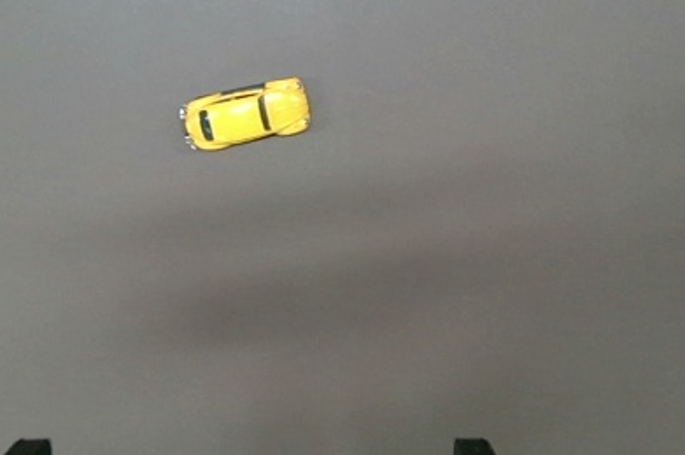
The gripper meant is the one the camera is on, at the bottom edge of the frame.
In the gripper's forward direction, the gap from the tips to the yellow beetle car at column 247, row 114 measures 40.9 centimeters.
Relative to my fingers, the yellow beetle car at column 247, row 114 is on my left.
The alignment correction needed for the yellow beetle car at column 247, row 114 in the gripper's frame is 3.2 centimeters to the left and 9.2 centimeters up.
